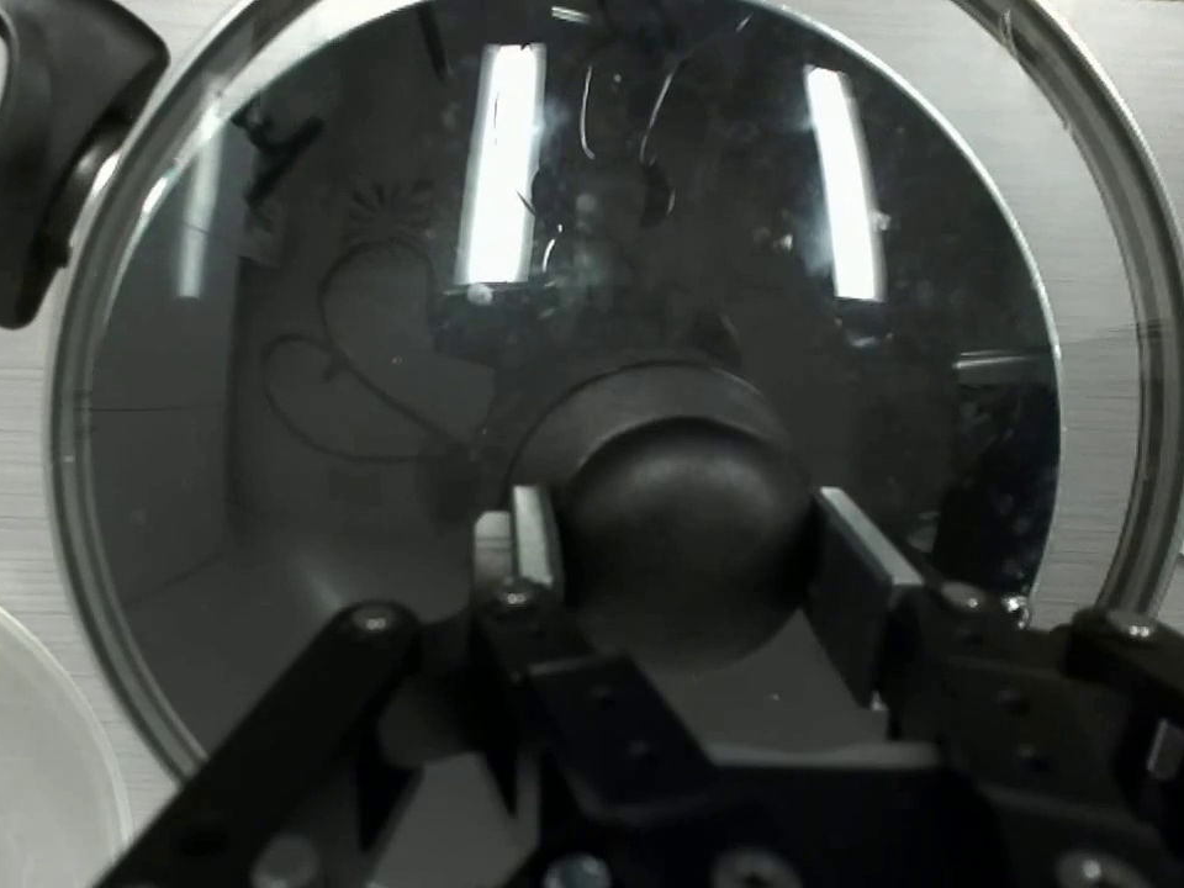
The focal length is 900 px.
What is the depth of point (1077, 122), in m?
0.190
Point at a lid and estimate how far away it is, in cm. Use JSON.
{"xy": [783, 223], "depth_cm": 19.2}
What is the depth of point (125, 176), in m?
0.183
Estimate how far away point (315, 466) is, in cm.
19.7
